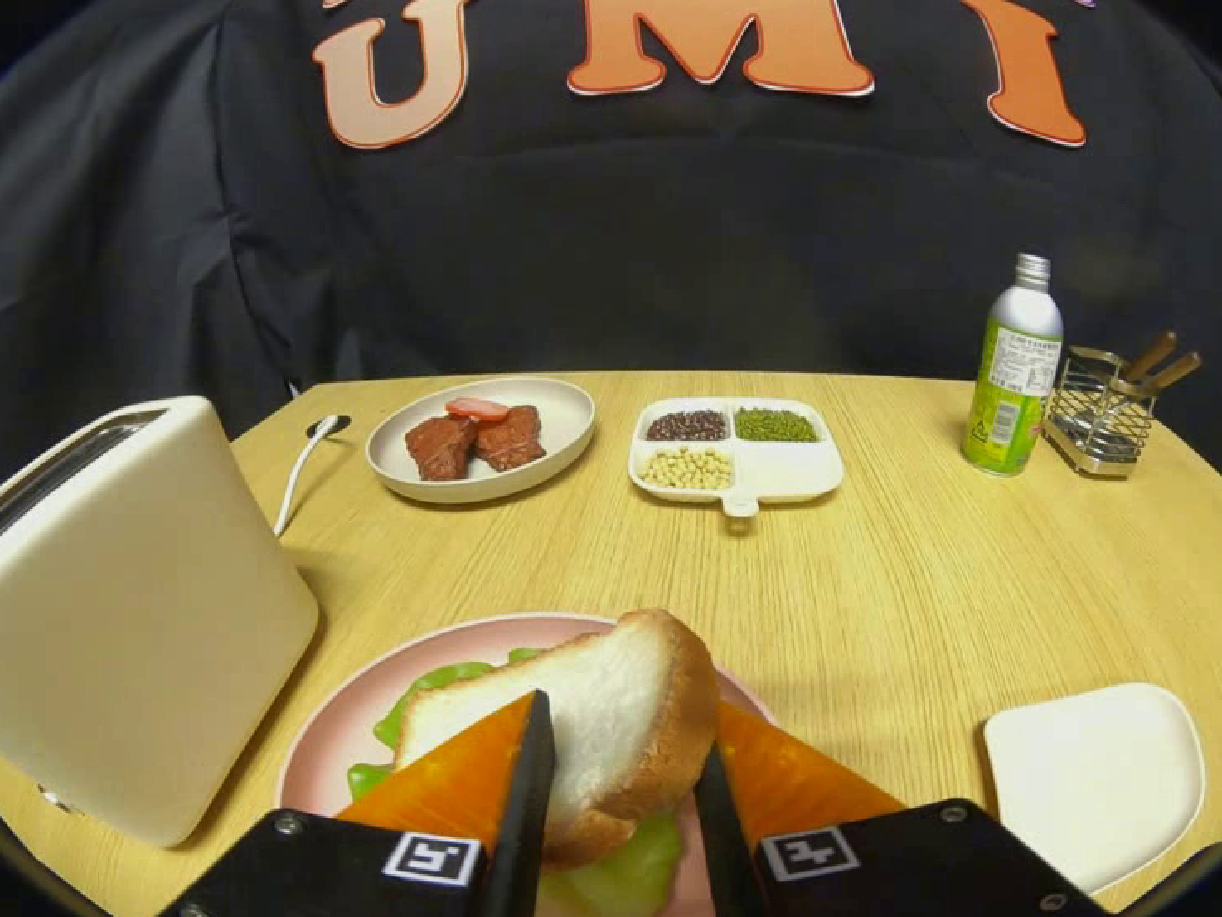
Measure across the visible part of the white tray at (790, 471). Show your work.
Real size ≈ 17.7 cm
Edge pixels: (629, 457), (841, 457)
Apparent size = 841 - 629 = 212 px
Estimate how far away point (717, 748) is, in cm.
10.8
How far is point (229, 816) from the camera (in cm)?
16.4
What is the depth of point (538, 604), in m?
0.316
